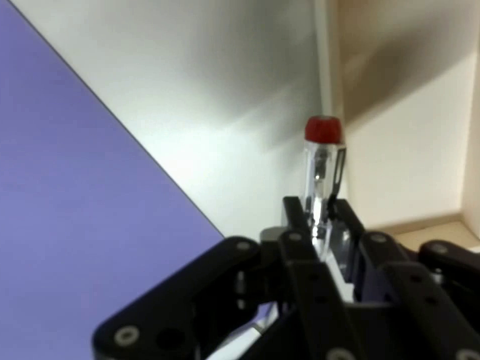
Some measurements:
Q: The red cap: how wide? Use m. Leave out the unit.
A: 0.016
